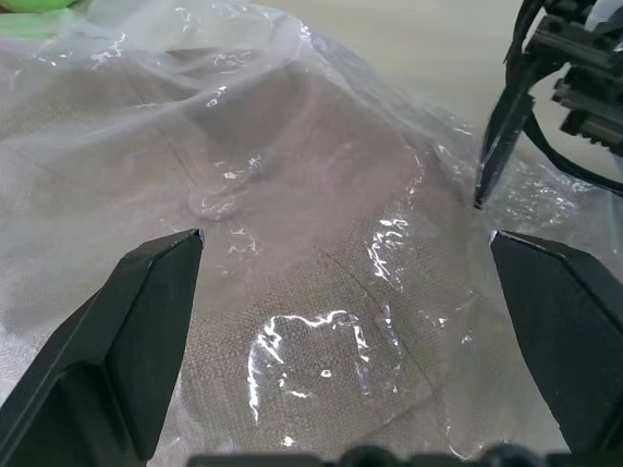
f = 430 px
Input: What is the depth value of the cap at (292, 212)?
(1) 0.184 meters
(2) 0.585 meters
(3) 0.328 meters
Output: (1) 0.184 meters
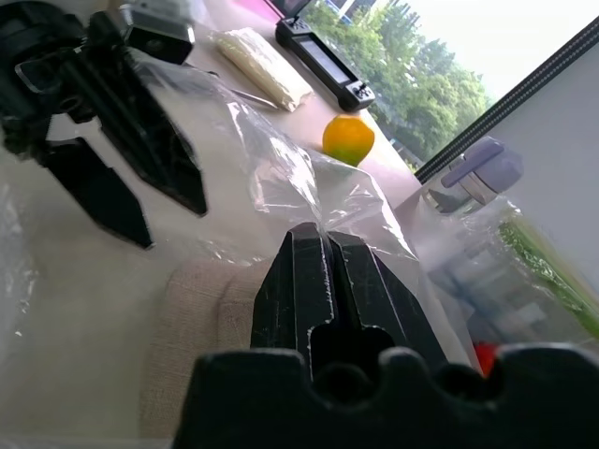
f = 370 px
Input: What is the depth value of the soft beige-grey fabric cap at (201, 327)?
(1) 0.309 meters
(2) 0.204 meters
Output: (2) 0.204 meters
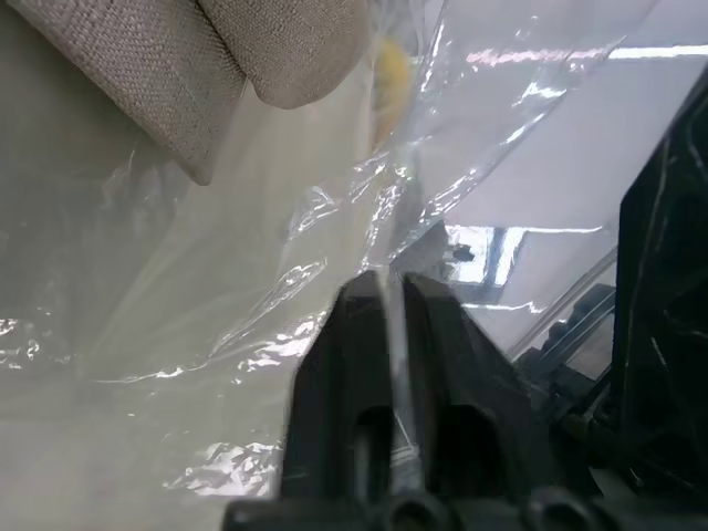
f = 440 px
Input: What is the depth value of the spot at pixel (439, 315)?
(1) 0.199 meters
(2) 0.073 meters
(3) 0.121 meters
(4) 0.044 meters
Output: (2) 0.073 meters
